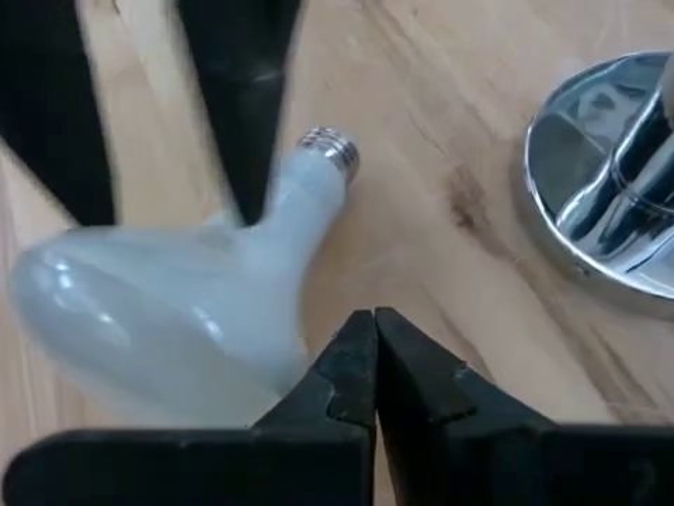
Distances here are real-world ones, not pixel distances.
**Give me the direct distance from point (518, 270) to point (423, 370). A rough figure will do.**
That's roughly 4 in.

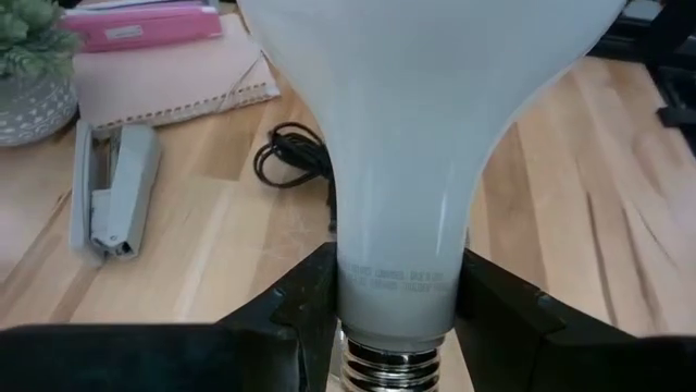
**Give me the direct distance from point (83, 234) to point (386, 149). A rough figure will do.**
That's roughly 10 in.

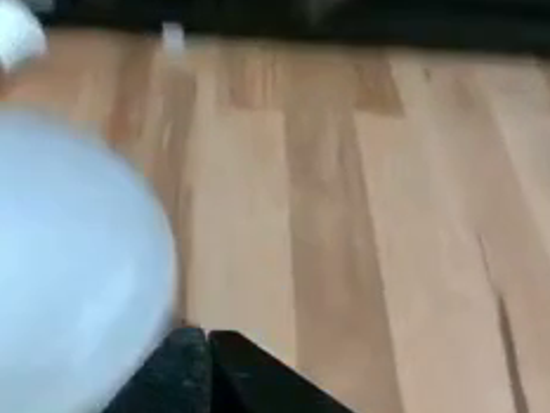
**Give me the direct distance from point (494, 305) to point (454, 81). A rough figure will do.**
That's roughly 8 in.

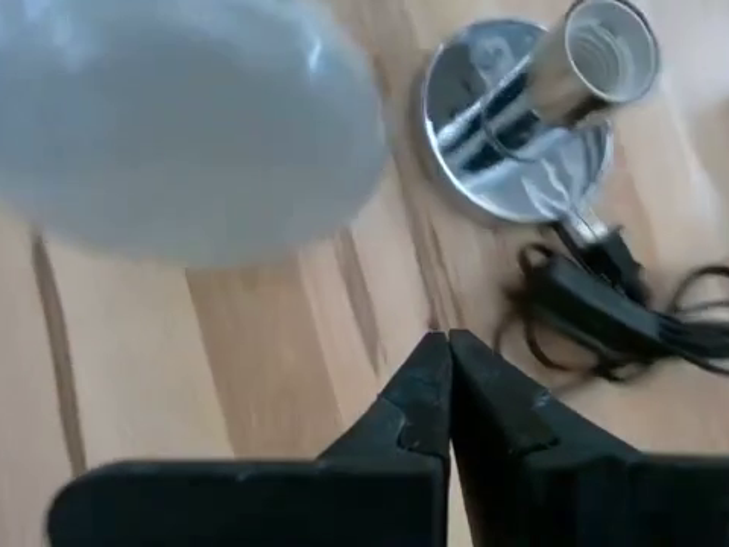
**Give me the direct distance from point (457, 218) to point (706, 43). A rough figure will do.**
That's roughly 8 in.

